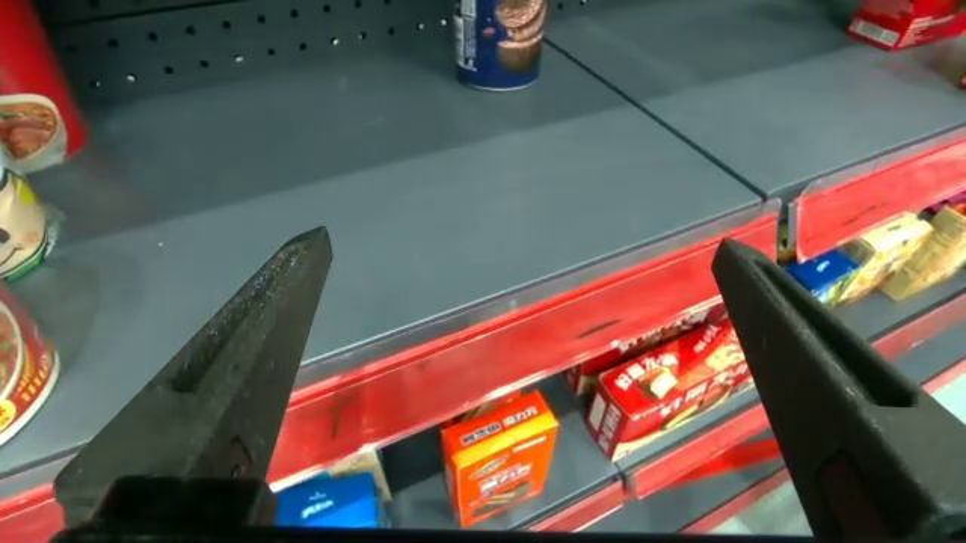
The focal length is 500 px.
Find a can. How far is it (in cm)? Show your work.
Pixel: (498, 24)
Edges: (456, 45), (541, 45)
Size in pixels = 541 - 456 = 85 px
Actual size: about 6.1 cm
Distance = focal length * actual size / size in pixels = 500 * 6.1 / 85 = 35.9 cm
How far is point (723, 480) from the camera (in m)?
0.946
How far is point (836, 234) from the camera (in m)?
0.314
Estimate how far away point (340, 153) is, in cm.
30.0
